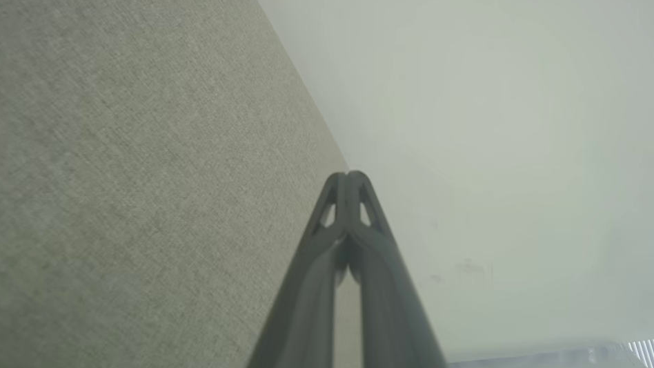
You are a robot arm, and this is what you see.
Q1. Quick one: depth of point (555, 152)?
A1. 24.7 inches

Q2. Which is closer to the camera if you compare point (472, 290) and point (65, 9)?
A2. point (65, 9)

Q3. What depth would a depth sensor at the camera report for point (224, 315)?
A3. 8.2 inches

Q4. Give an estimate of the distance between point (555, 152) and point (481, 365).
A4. 33.3 inches

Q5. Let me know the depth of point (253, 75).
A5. 12.0 inches

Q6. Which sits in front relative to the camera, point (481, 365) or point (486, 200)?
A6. point (486, 200)

